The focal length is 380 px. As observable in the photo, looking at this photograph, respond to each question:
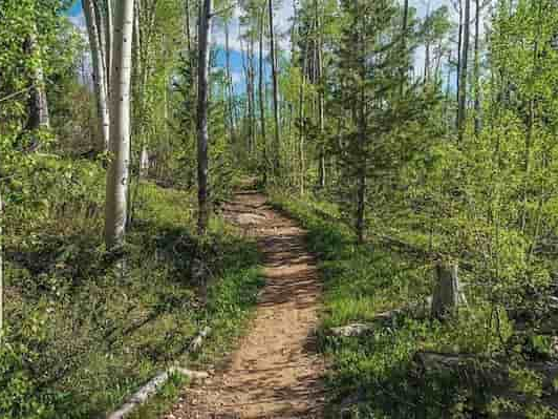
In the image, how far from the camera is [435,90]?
890cm

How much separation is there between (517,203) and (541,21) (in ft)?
10.6

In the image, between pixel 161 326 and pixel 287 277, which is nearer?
pixel 161 326

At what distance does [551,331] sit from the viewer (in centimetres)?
453

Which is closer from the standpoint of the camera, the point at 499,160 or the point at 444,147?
the point at 499,160

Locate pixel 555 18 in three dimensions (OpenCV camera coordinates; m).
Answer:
(4.09, -2.82, 5.74)

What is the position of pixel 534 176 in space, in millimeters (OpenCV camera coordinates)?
(3016, -385, 4581)

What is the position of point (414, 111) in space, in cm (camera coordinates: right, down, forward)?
(312, -224, 883)

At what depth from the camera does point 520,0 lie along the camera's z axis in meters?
6.08

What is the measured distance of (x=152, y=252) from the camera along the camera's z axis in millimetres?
7510

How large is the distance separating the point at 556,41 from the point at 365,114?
12.6ft

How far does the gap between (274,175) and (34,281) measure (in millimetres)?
15206

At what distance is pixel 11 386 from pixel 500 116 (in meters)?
6.95

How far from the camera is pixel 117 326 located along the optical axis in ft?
17.4

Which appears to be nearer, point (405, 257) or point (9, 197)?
point (9, 197)

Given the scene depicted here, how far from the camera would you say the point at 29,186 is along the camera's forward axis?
11.0ft

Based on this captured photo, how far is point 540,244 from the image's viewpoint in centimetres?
545

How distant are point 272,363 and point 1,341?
3.13 m

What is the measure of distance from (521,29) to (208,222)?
746 cm

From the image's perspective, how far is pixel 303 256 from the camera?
9.53 metres

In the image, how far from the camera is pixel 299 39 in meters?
23.5

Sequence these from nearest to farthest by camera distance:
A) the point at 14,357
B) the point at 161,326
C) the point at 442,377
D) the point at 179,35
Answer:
the point at 14,357
the point at 442,377
the point at 161,326
the point at 179,35

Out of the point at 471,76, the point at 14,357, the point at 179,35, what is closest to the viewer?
the point at 14,357
